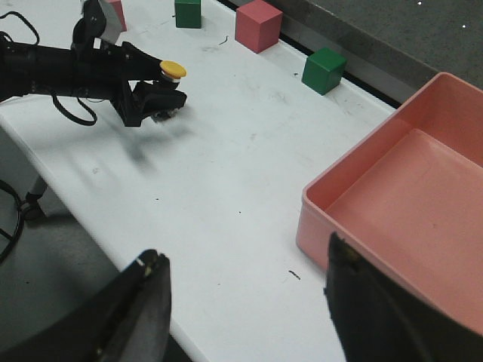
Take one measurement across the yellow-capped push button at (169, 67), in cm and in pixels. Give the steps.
Actual span ≈ 3.7 cm
Endpoints: (160, 63), (185, 76)
Apparent span = √((185 - 160)² + (76 - 63)²) = 28 px
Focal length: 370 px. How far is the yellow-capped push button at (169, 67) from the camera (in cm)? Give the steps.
Depth = focal length × actual span / apparent span = 370 × 3.7 / 28 = 48.9 cm
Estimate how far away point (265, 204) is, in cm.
48.5
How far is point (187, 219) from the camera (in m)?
0.463
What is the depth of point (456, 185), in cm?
51.8
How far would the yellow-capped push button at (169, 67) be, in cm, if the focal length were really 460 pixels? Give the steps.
Depth = focal length × actual span / apparent span = 460 × 3.7 / 28 = 60.8 cm
